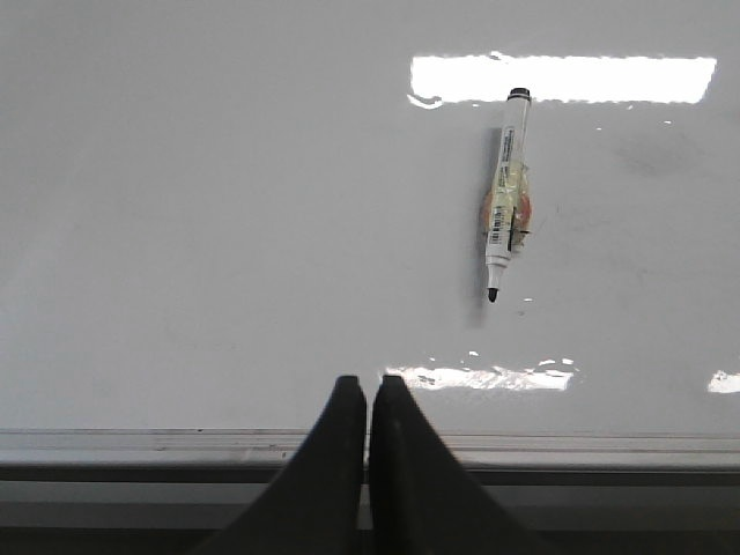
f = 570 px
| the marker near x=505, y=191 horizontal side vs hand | right |
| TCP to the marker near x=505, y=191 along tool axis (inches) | 9 |
